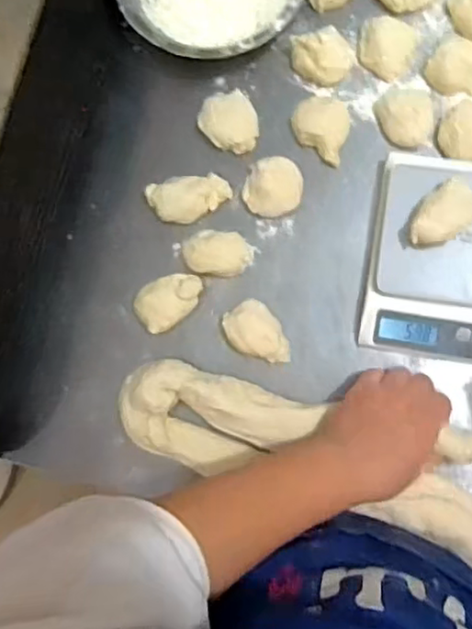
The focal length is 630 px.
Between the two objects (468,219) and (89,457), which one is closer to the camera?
(468,219)

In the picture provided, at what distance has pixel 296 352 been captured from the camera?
2.027 feet

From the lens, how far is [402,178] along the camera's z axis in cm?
56.0

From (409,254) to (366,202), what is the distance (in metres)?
0.074

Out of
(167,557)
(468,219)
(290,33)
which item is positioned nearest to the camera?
(167,557)

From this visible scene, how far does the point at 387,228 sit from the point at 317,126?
12.7 cm

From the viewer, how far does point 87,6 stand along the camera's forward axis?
58.7 centimetres

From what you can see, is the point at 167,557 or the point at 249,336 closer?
the point at 167,557

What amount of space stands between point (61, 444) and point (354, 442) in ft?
0.984

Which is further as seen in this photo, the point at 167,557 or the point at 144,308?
the point at 144,308

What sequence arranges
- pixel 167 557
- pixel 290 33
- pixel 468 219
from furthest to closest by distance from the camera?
1. pixel 290 33
2. pixel 468 219
3. pixel 167 557

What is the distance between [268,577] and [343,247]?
12.20 inches

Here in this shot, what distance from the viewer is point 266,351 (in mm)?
594

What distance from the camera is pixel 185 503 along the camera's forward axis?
459 mm

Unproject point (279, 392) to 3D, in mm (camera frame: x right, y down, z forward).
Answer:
(44, 73, 615)

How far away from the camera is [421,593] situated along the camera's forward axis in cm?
40.3

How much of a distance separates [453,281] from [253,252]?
193 mm

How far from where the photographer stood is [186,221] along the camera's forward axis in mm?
618

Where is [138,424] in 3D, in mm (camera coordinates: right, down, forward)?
(-87, 98, 603)

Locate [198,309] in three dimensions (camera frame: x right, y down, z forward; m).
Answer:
(-0.034, -0.007, 0.628)

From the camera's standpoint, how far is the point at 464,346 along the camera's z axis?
1.880 feet

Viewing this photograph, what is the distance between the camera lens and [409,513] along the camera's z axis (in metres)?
0.556

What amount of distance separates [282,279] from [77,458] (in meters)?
0.264
